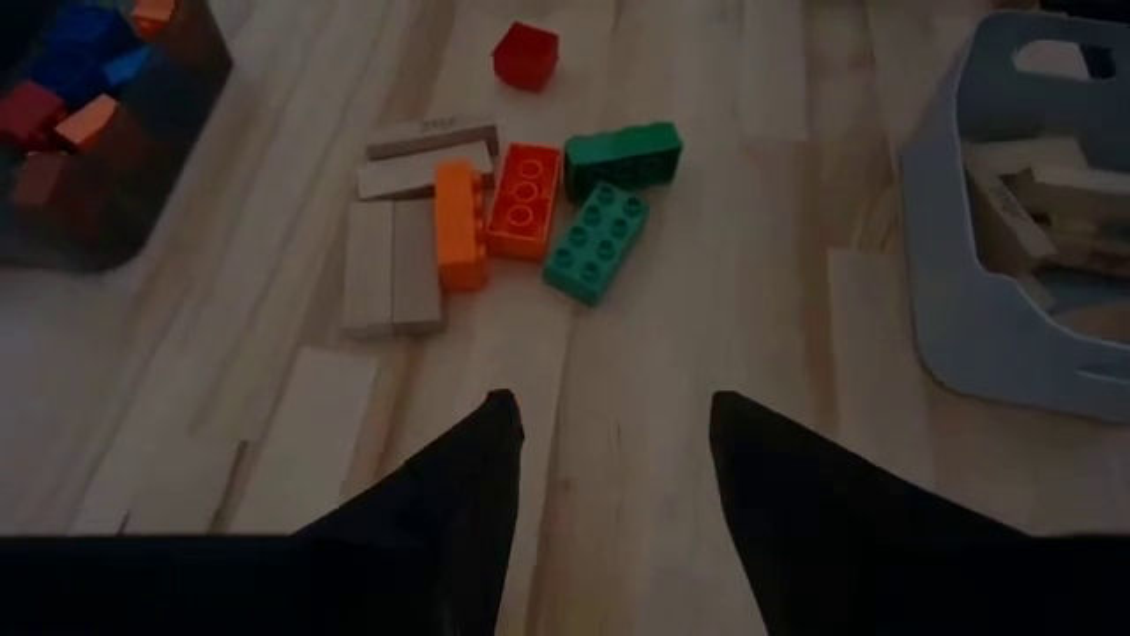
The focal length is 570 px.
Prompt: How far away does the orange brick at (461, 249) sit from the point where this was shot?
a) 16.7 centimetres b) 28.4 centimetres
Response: b)

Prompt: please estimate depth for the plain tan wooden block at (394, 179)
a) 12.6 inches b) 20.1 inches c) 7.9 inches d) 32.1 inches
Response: a)

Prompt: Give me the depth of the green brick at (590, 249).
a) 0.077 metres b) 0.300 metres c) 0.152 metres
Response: b)

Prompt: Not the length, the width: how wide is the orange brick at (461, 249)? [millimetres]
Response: 23 millimetres.

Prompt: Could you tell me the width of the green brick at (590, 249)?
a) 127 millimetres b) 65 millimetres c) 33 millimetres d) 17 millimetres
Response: c)

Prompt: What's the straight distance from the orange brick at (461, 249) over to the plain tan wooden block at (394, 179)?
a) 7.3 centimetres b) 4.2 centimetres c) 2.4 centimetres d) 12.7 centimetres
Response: a)

